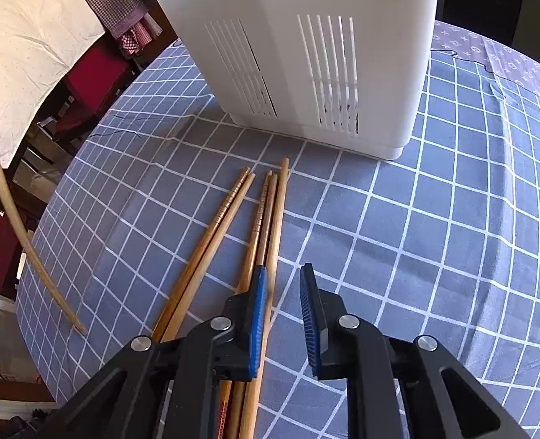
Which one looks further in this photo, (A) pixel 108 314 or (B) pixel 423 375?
(A) pixel 108 314

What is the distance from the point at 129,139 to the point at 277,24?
0.216m

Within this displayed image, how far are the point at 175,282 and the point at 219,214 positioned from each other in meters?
0.054

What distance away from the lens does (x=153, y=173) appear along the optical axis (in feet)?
0.665

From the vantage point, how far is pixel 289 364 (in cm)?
12.1

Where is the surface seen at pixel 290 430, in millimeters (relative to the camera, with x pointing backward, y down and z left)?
(-105, 115, -10)

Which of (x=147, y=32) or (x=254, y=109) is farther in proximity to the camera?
(x=147, y=32)

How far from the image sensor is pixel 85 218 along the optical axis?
0.700 feet

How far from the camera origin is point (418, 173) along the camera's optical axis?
0.464 feet

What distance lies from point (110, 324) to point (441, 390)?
0.678ft

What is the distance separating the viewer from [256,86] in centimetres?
14.0

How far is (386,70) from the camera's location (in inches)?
3.47

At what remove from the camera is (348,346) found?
71mm

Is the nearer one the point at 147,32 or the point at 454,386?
the point at 454,386

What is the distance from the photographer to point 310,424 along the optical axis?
10.4cm

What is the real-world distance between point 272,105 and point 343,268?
10.7cm

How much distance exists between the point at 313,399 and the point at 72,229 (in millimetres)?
267

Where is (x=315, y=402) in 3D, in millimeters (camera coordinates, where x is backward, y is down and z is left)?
(-109, 97, -23)

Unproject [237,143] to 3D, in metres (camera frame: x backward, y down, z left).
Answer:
(-0.189, -0.057, 0.025)

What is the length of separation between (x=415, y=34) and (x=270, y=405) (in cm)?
18.5

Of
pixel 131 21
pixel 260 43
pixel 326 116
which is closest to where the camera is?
pixel 260 43

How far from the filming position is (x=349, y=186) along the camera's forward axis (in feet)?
0.496

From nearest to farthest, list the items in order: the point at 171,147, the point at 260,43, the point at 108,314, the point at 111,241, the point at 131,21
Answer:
the point at 260,43, the point at 108,314, the point at 111,241, the point at 171,147, the point at 131,21
